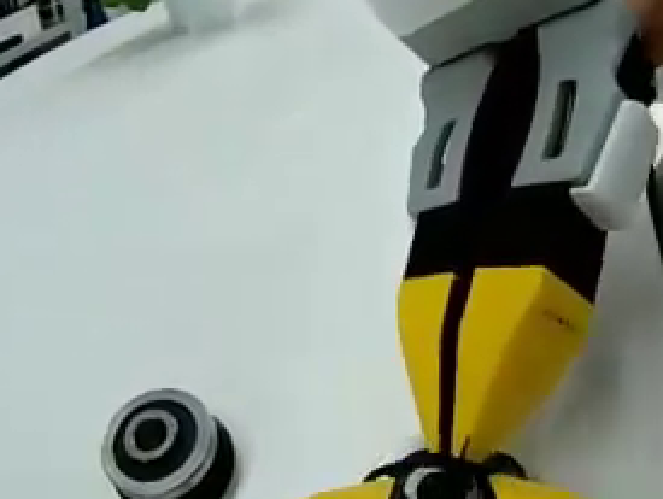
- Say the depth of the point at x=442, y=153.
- 159 millimetres
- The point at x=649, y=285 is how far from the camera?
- 186 millimetres
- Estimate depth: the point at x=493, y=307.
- 119 millimetres
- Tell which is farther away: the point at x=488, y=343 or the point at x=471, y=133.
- the point at x=471, y=133
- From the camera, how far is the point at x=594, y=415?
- 146 millimetres
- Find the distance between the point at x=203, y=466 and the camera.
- 142 millimetres
